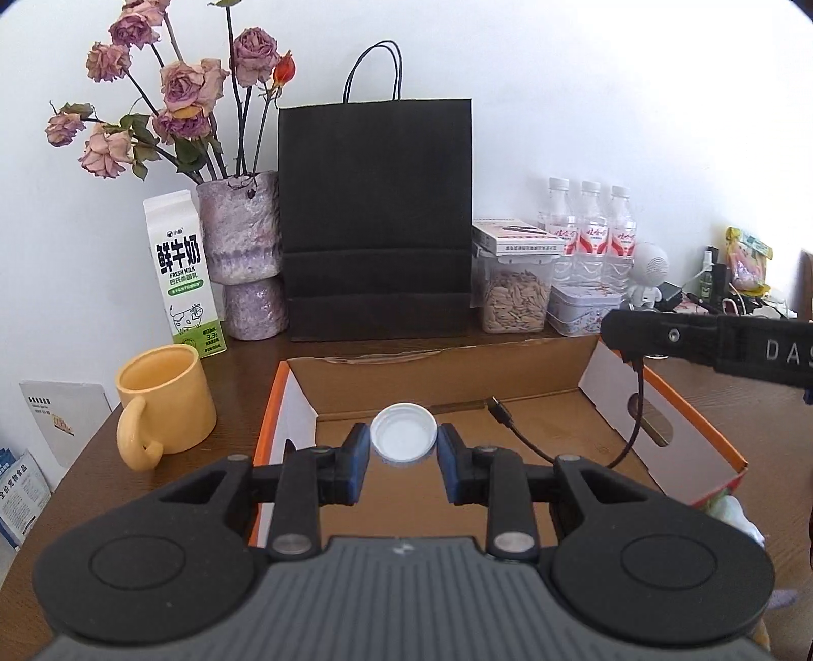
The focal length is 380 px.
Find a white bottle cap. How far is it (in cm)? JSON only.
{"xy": [403, 432], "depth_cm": 13.8}
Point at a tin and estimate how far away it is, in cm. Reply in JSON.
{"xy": [585, 308], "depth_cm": 50.7}
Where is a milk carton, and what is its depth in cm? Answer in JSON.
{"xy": [181, 270], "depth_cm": 42.7}
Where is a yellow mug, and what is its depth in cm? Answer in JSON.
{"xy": [163, 402], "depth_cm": 28.7}
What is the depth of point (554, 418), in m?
0.355
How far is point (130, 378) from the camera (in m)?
0.312
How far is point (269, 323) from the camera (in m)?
0.535
